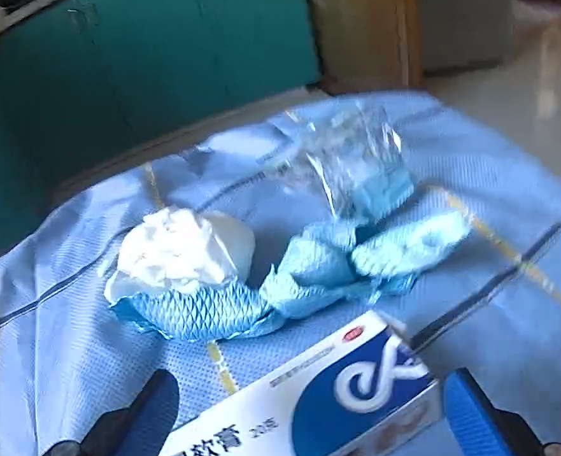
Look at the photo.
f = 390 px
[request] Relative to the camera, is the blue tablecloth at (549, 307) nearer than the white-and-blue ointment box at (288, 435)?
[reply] No
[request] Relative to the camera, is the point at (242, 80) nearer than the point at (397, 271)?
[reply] No
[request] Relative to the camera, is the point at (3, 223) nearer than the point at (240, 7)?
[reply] Yes
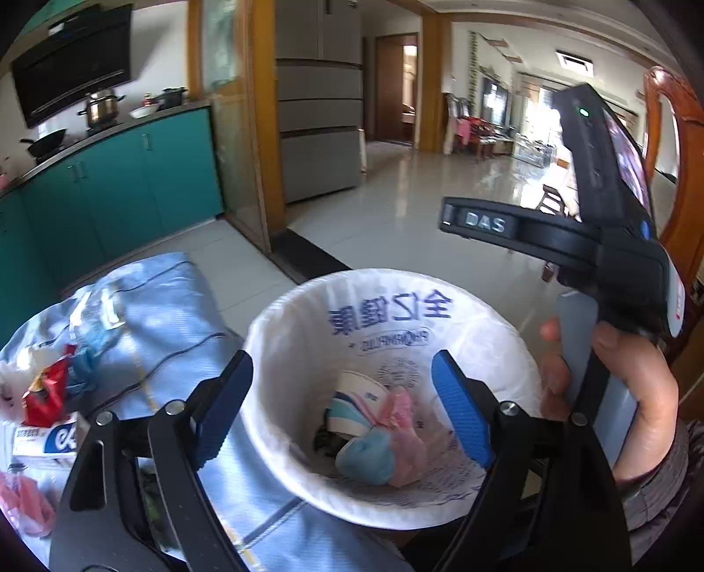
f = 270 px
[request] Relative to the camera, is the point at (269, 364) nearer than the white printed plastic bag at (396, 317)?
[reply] Yes
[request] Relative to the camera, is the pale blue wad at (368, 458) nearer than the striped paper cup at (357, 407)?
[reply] Yes
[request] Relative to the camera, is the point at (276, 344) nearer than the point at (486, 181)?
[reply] Yes
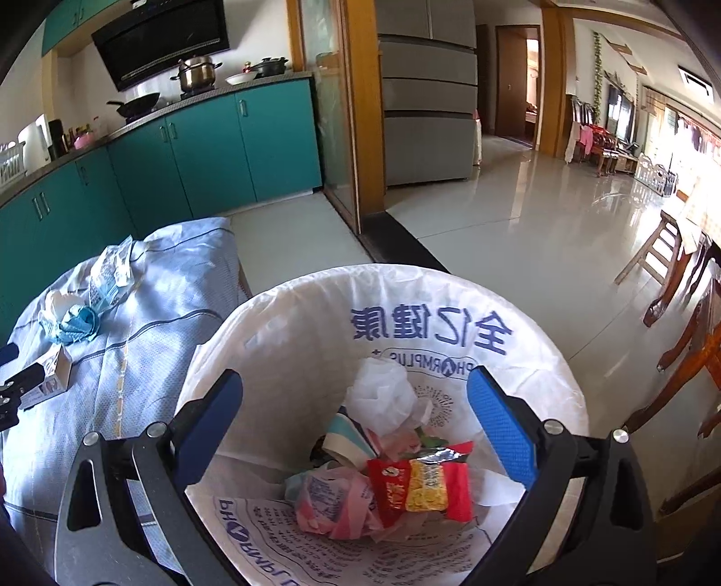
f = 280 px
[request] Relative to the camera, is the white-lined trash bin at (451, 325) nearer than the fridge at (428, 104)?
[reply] Yes
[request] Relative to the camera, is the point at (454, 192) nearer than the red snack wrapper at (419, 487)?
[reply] No
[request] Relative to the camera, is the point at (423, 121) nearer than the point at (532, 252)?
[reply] No
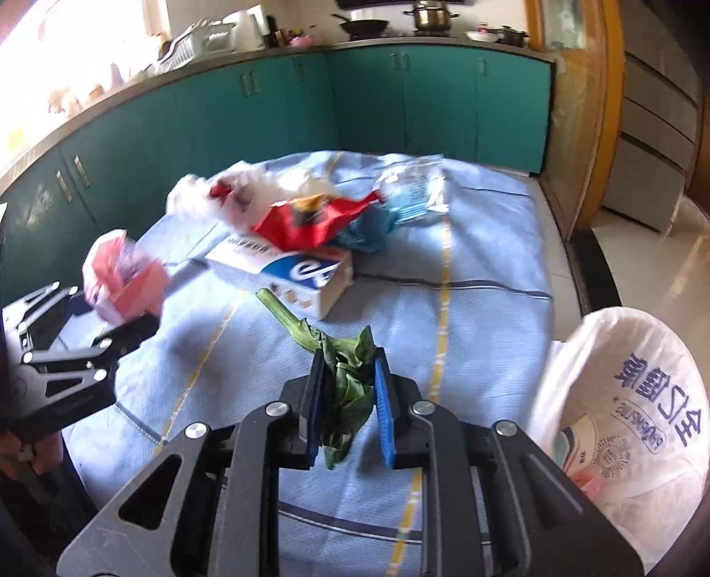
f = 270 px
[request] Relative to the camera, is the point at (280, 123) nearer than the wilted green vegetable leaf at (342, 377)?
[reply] No
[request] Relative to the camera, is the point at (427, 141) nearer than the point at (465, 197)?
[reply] No
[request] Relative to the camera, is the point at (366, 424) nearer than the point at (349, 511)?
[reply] No
